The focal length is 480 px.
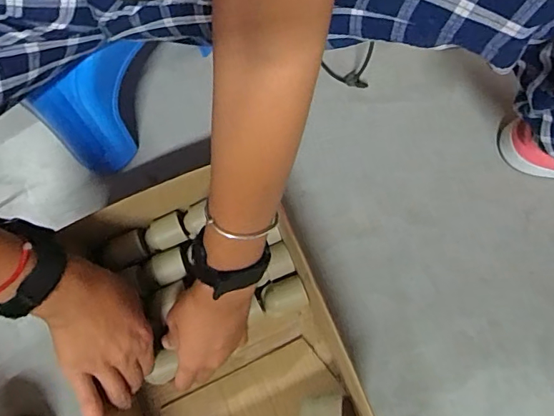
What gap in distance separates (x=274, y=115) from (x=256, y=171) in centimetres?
4.3

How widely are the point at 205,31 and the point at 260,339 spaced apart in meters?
0.343

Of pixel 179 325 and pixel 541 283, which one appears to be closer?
pixel 179 325

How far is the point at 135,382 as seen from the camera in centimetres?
44.6

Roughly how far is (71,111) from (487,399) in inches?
21.63

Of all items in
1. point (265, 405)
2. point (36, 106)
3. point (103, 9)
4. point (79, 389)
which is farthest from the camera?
point (265, 405)

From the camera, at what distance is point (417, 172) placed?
603 mm

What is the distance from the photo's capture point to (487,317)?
0.558 m

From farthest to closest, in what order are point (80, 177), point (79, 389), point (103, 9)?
point (80, 177) → point (79, 389) → point (103, 9)

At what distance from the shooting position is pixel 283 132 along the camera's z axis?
28.5cm

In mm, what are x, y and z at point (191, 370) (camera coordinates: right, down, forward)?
(-78, 148, 459)

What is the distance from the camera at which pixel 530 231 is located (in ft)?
1.894

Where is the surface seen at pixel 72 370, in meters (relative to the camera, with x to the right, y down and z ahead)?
(-0.167, 0.132, 0.409)

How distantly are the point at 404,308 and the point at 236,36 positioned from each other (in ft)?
1.355

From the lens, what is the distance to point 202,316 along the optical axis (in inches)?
16.77

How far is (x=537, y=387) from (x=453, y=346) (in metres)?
0.102

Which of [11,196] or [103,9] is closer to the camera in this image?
[103,9]

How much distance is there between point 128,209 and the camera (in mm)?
490

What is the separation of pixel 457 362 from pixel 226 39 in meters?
0.452

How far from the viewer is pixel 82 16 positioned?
0.342 meters

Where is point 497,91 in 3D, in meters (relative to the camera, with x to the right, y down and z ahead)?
(0.302, -0.159, 0.632)

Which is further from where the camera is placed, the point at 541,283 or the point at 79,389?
the point at 541,283

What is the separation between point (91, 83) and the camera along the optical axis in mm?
482
